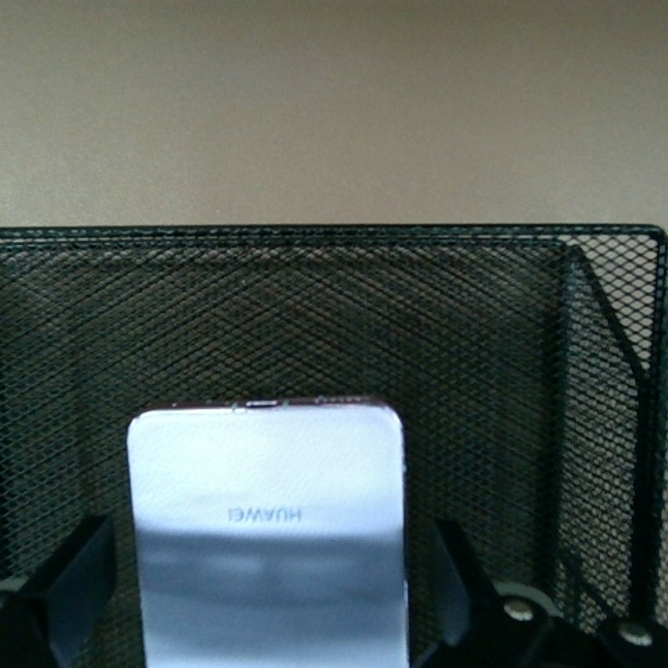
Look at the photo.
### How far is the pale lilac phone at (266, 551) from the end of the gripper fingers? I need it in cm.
I estimate 2.4 centimetres.

